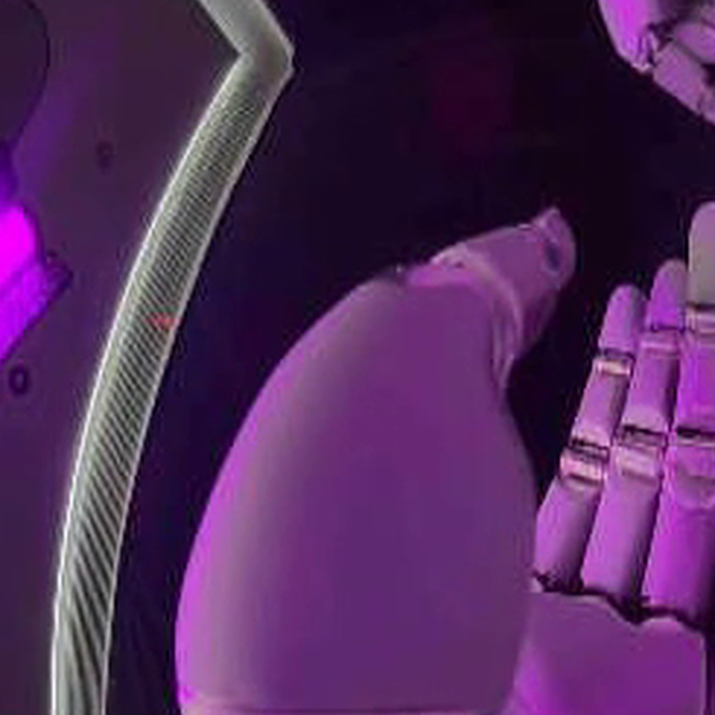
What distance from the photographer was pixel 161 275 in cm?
149.4

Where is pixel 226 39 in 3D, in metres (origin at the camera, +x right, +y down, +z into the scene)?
(-0.734, -1.214, 1.744)

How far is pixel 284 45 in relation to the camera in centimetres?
187.4

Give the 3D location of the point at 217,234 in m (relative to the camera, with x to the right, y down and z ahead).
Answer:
(-0.593, -0.391, 1.618)

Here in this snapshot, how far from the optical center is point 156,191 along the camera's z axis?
1.520m

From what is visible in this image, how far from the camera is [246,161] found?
5.579ft

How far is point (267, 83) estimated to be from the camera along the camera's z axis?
1.807 m

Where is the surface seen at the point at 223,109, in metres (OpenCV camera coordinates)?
(-0.655, -0.865, 1.675)

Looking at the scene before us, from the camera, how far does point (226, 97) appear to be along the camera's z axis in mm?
1676

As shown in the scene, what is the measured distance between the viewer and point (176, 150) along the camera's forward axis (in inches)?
62.20

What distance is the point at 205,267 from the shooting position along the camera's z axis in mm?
1590

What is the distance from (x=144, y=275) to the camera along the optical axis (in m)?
1.455
